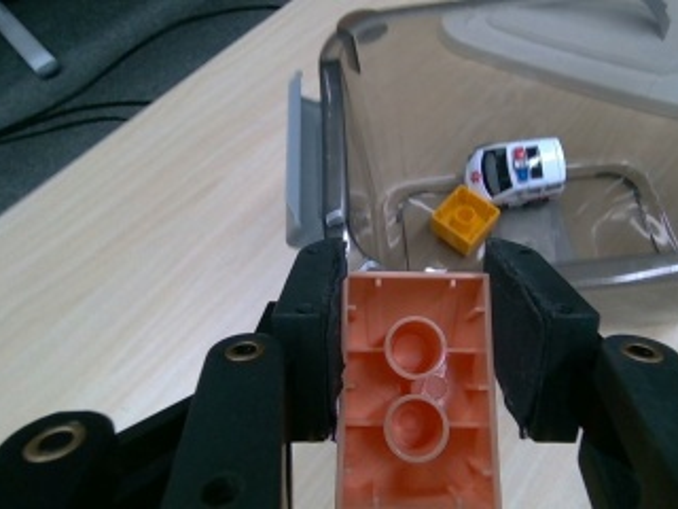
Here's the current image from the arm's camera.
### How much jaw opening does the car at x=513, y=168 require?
~4.0cm

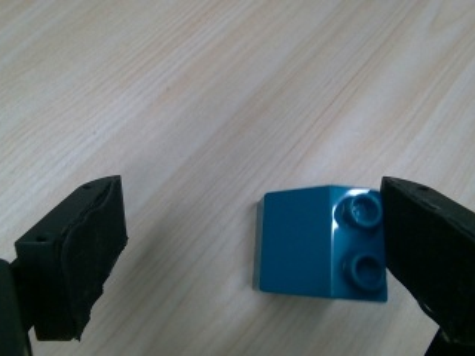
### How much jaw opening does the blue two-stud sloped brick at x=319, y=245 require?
~3.7cm

